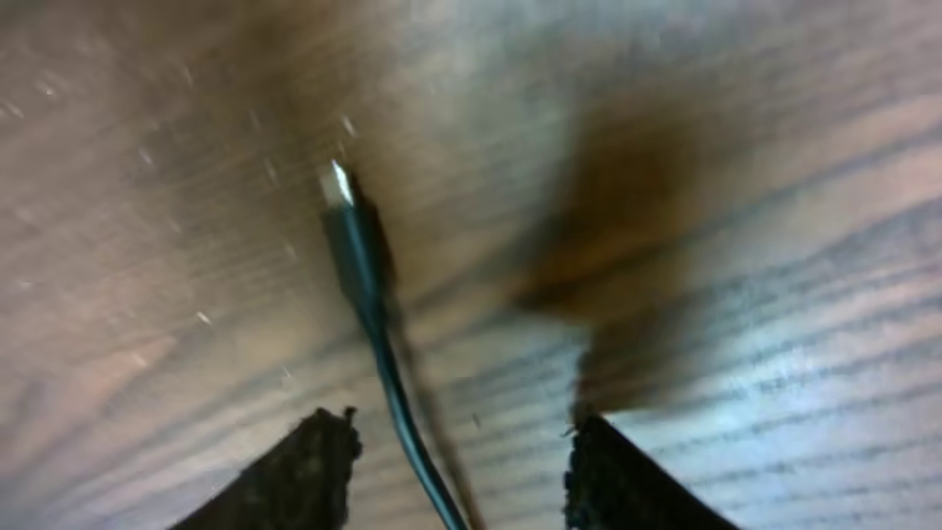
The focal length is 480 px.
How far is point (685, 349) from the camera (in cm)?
9.5
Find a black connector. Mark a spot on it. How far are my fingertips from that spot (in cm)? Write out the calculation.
Where the fingertips would meet: pixel (466, 438), depth ≈ 9.5 cm
Black connector: pixel (351, 220), depth ≈ 9.9 cm
Ahead = object depth − fingertip depth = 9.9 − 9.5 = 0.4 cm
Right of the fingertips ≈ -2.4 cm
Down from the fingertips ≈ -4.4 cm
Total distance = √(ahead² + right² + down²) = √(0.4² + (-2.4)² + (-4.4)²) = 5.0 cm
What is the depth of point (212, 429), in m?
0.14
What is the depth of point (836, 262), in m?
0.08
